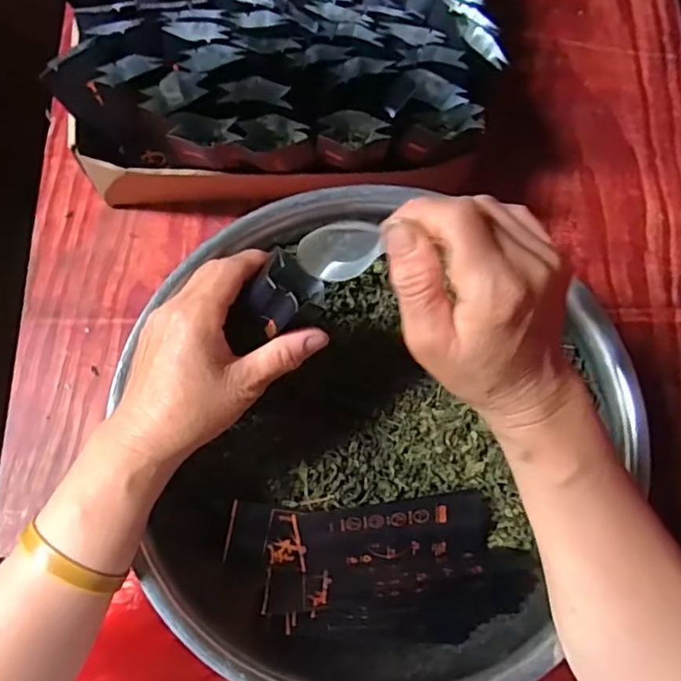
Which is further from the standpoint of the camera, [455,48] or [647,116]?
[647,116]

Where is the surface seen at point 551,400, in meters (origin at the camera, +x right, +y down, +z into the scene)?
(0.104, 0.030, 0.296)

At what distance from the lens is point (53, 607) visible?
31.6 cm

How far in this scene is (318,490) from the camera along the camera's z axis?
0.417m

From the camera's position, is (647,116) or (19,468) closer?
(19,468)

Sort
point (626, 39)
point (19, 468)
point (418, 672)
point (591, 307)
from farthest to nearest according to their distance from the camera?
1. point (626, 39)
2. point (19, 468)
3. point (591, 307)
4. point (418, 672)

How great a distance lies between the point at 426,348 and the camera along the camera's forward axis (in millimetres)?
282

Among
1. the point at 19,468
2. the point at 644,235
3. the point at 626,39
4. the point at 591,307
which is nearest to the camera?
the point at 591,307

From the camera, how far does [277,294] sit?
0.344 metres

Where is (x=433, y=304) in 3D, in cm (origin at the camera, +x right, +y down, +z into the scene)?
(4.2, -1.6, 27.4)

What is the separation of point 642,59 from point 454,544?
1.611 ft

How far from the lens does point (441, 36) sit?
44.9 cm

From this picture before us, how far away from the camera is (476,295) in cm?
26.1

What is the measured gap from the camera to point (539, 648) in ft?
1.137

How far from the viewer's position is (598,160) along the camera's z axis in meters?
0.553

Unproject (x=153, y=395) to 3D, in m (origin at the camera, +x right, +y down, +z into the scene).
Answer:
(-0.105, 0.031, 0.333)

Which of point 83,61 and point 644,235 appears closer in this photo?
point 83,61

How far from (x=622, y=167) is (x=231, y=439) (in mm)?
425

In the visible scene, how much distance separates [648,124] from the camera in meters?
0.566

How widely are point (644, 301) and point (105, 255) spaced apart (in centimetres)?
46.7

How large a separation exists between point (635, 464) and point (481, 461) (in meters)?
0.097

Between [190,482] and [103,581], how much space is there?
0.334ft

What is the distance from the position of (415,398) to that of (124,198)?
0.976ft
